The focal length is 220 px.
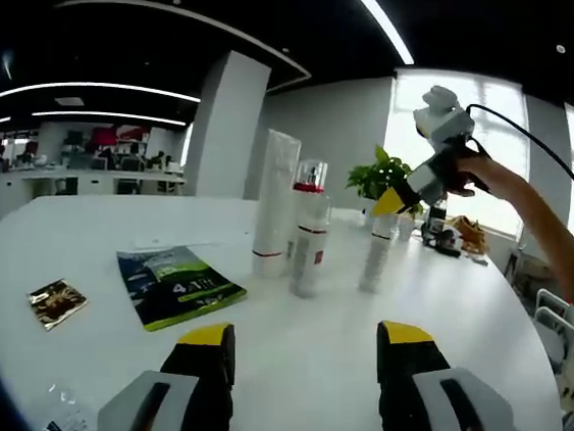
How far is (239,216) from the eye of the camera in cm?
66.0

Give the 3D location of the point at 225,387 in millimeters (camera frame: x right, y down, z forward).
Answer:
(-25, 66, 62)

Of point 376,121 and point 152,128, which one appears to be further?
point 152,128

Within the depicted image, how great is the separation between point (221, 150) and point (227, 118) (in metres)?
0.403

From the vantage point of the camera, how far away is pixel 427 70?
1.751 metres

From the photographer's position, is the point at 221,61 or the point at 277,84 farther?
the point at 277,84

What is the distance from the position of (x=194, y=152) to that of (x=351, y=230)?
226.0 centimetres

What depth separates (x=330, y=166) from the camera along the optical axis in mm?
2528

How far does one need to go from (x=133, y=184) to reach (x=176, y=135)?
2.062 meters

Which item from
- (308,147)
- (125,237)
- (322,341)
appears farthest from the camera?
(308,147)

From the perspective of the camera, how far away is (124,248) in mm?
255

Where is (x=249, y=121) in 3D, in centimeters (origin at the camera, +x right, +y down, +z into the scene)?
(-49.7, -121.4, 257.4)

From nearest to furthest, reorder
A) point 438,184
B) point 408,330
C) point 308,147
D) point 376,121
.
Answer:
point 408,330
point 438,184
point 376,121
point 308,147

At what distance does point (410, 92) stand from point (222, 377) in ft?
9.222

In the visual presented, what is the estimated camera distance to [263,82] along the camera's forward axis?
2.563 m

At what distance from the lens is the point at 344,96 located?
2.438 m

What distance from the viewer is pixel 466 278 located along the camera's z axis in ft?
1.304

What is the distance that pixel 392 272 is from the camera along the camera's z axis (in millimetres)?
383

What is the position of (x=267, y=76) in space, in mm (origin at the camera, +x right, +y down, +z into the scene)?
(-301, -1957, 2578)

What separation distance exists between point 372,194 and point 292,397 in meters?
0.867

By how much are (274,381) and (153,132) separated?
16.847 feet

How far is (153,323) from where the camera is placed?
140 millimetres

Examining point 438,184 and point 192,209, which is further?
point 192,209
